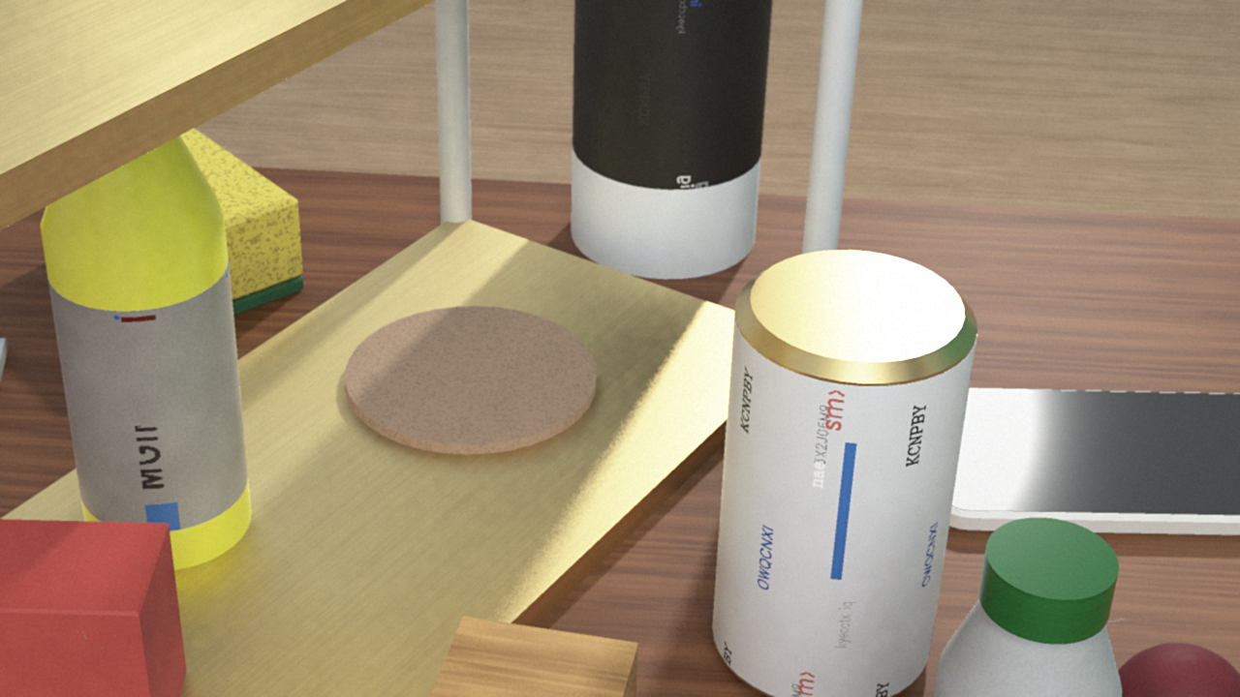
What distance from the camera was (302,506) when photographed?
637mm

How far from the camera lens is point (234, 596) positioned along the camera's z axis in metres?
0.599

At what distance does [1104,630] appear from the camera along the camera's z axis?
1.502 feet

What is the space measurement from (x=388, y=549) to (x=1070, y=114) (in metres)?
2.135

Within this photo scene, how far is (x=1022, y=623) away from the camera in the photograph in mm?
446

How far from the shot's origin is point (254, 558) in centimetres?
61.5

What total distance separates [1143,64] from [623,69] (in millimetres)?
2161

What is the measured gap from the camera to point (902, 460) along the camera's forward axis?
529 millimetres

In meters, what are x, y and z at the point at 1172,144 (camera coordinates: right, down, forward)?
(0.710, -0.262, 2.547)

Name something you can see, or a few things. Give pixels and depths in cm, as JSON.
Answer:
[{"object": "can", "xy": [839, 472], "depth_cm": 52.9}]

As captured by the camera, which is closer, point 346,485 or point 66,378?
point 66,378

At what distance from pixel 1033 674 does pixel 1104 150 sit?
2.168 m

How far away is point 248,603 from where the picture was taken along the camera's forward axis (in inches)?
23.49

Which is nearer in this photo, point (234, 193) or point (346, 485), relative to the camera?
point (346, 485)

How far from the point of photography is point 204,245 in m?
0.562

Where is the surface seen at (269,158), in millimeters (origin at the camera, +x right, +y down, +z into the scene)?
(-433, -235, 2448)

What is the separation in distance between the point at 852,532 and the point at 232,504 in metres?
0.197

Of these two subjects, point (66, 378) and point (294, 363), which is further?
point (294, 363)
